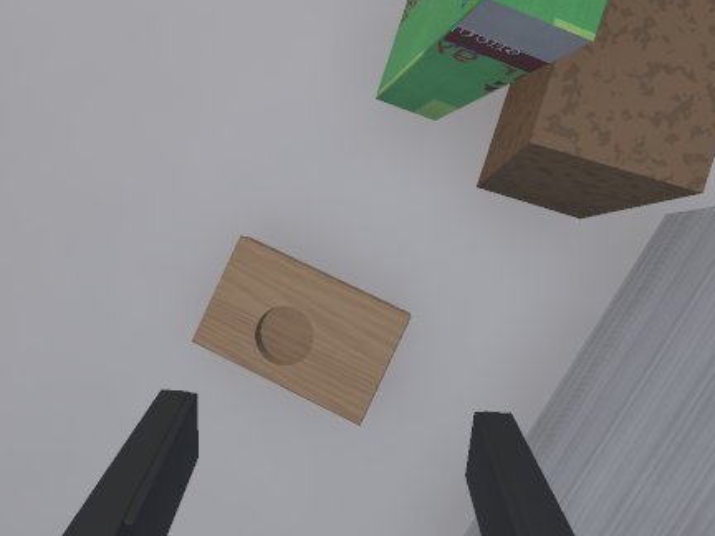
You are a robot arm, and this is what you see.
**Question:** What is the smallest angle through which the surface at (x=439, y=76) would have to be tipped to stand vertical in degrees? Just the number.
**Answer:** 0

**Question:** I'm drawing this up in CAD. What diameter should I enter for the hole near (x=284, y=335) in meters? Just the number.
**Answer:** 0.024

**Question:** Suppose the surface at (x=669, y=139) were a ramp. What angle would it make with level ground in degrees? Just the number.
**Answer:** 0

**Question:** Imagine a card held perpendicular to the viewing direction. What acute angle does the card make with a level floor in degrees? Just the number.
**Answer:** 4

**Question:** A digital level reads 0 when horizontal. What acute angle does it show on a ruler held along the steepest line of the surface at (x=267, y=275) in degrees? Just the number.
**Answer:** 0

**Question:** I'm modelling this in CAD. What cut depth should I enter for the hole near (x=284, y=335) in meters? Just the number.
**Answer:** 0.010

